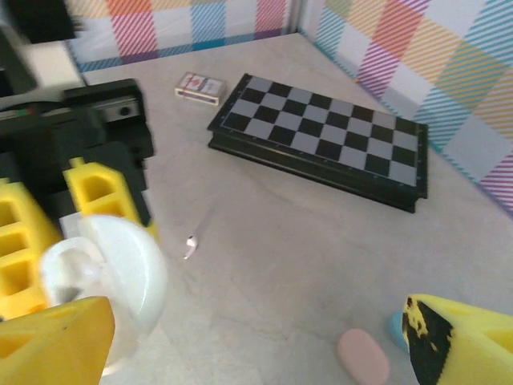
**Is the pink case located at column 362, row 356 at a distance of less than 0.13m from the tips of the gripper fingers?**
No.

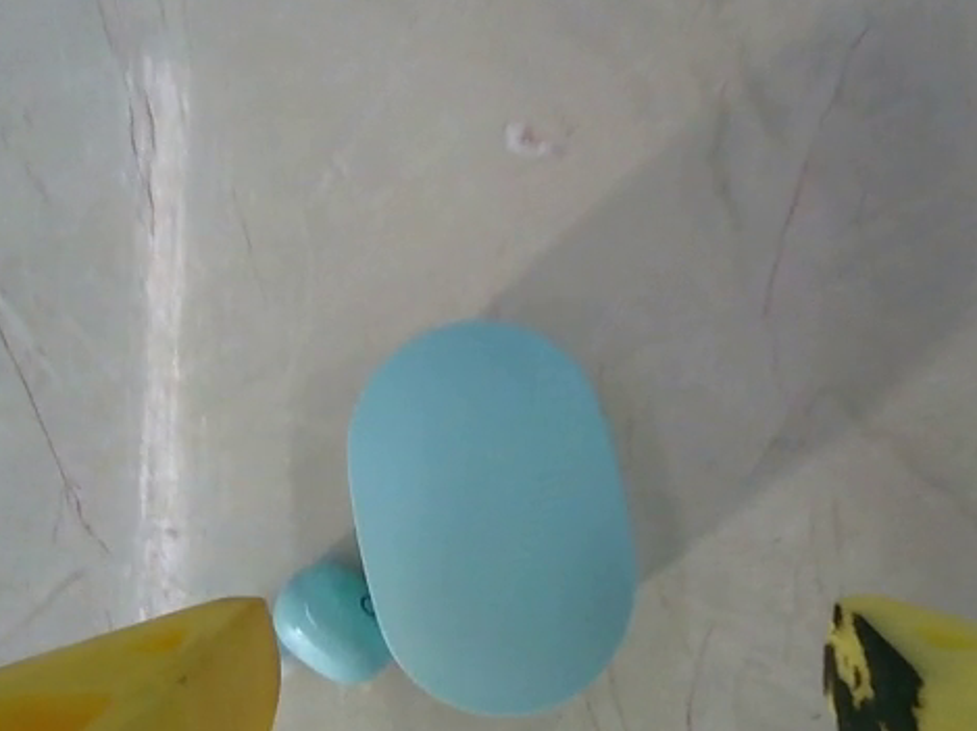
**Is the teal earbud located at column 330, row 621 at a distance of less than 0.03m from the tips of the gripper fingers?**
No.

